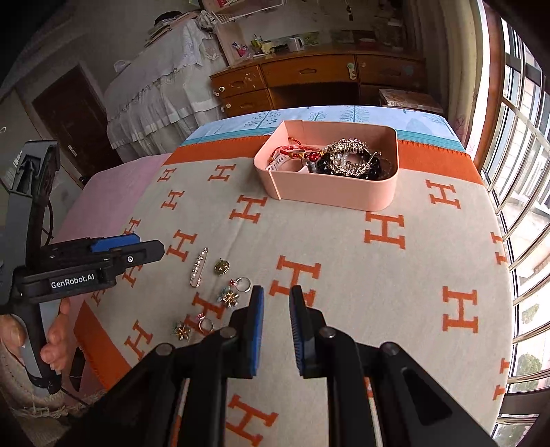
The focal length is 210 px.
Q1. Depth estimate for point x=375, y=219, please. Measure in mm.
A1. Looks like 218 mm.

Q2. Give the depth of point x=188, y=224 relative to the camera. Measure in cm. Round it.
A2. Looks like 30 cm.

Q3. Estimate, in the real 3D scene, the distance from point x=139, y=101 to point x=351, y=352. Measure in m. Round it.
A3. I'd say 1.97 m.

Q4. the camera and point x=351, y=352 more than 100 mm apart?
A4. Nope

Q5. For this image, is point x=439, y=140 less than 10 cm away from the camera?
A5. Nope

